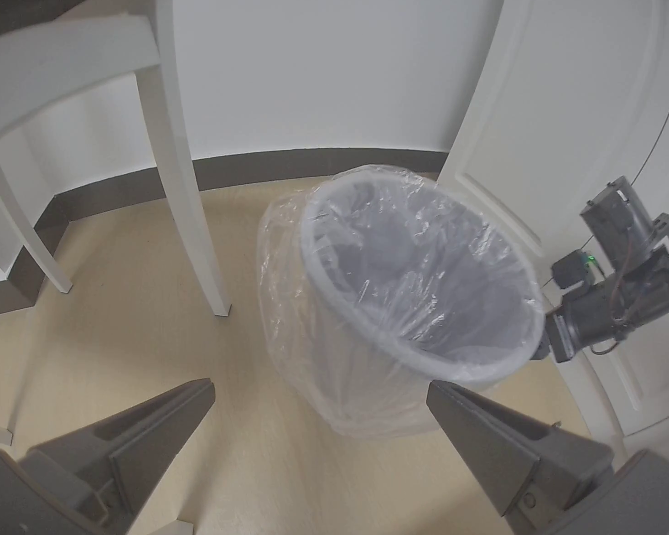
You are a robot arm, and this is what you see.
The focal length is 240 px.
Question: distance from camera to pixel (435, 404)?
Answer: approximately 9 centimeters

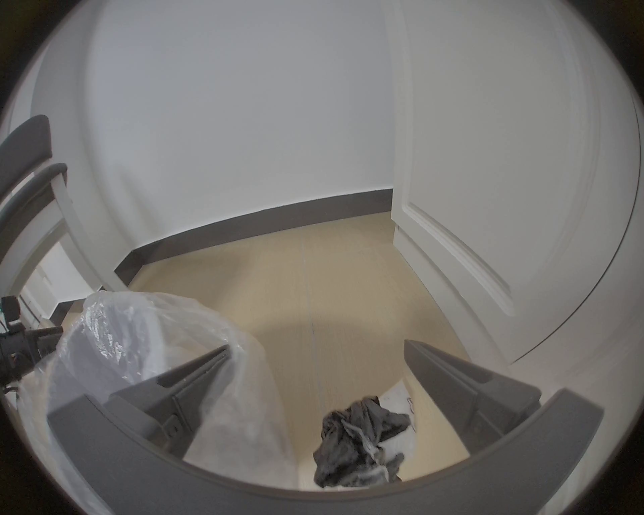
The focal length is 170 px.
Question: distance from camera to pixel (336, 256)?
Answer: approximately 48 centimeters

